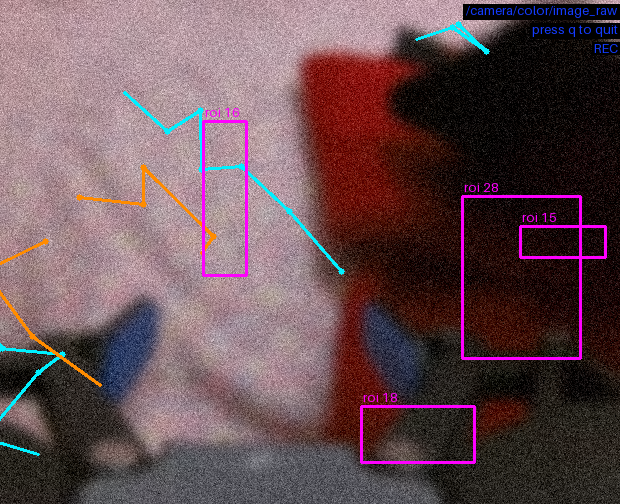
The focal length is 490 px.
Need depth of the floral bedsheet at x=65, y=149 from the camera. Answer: 241 mm
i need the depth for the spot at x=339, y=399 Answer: 181 mm
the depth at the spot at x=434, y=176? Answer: 226 mm
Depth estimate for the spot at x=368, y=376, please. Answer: 182 mm
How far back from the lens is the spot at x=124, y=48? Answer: 316 mm
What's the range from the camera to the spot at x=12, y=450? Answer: 56 mm
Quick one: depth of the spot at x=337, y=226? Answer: 217 mm
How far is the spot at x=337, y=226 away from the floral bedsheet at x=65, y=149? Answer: 153 mm
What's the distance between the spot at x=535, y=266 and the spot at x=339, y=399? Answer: 105 mm
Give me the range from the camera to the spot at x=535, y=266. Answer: 206 mm
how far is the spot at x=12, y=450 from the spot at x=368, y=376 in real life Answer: 142 mm
